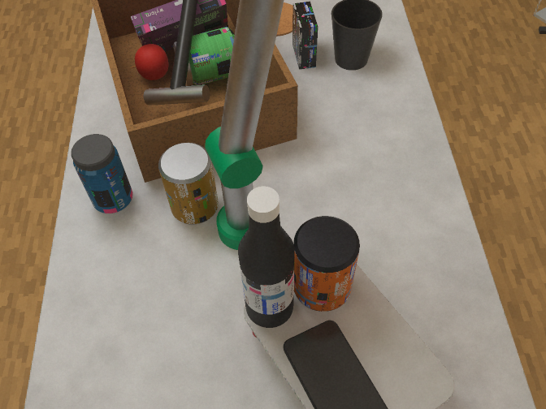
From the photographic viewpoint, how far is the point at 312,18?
3.251ft

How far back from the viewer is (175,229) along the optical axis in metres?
0.860

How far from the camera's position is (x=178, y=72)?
93.1 centimetres

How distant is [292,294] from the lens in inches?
26.53

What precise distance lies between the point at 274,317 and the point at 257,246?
0.476 ft

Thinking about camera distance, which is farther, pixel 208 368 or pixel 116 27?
pixel 116 27

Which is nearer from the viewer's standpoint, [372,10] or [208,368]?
[208,368]

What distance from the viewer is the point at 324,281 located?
64.5cm

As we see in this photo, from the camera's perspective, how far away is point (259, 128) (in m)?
0.905

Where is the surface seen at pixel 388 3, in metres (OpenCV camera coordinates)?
(0.231, -0.402, 1.155)

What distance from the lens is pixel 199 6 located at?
0.989 m

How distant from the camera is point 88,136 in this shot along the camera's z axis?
808 mm

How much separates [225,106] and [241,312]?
11.52 inches

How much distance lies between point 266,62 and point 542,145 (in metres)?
1.829

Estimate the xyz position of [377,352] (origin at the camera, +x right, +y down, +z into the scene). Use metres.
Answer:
(0.123, 0.176, 0.683)

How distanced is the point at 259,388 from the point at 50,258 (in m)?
0.364

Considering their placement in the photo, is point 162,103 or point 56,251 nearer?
point 56,251

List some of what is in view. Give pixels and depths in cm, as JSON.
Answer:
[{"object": "cup", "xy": [354, 40], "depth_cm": 98.0}, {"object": "jar", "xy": [101, 173], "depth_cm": 79.5}, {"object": "can", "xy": [325, 262], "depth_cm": 62.9}]
